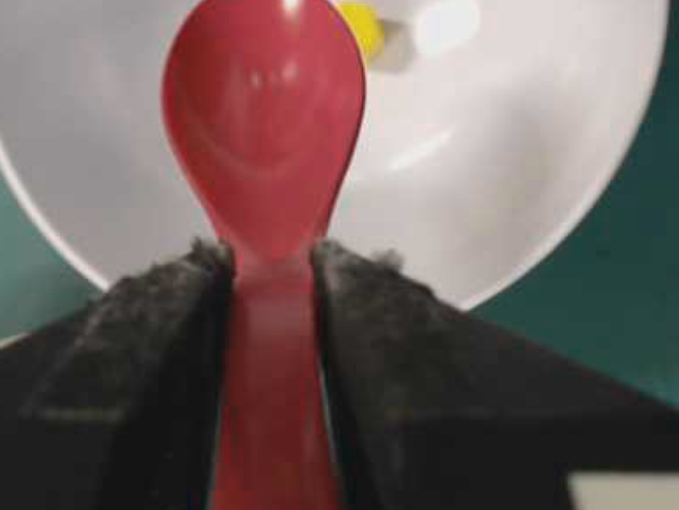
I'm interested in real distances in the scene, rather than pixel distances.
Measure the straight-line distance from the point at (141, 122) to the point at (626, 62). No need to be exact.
5 in
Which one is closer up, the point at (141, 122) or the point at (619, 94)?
The point at (619, 94)
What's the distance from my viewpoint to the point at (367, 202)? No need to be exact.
12 in
